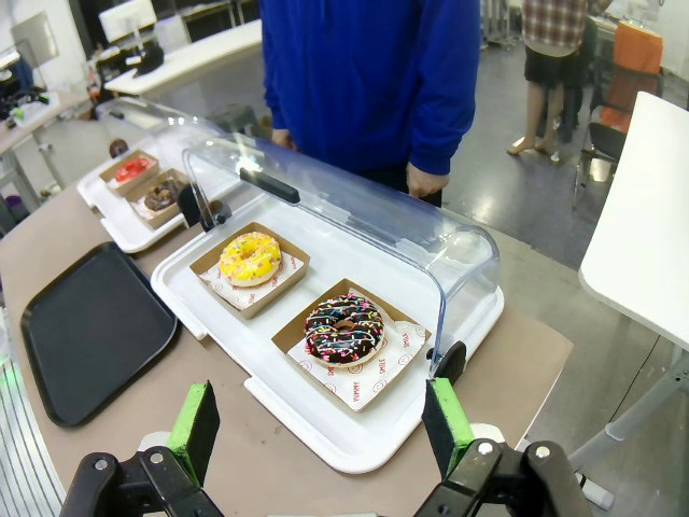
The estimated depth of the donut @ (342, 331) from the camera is 44.1 centimetres.
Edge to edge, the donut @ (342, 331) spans 9.0 centimetres.
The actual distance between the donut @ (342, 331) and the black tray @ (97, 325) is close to 40.9 centimetres.
